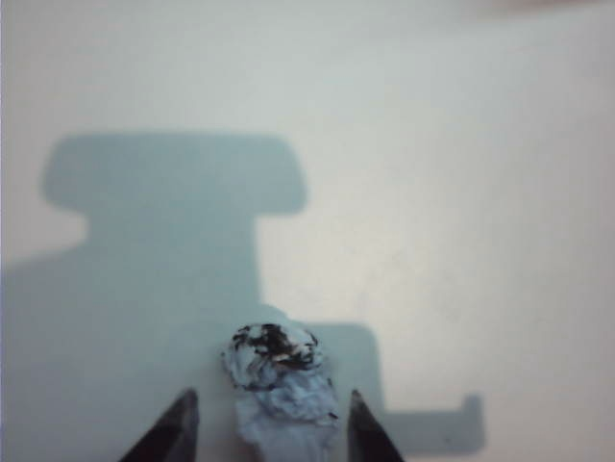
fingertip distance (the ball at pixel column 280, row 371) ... 3.3 centimetres.
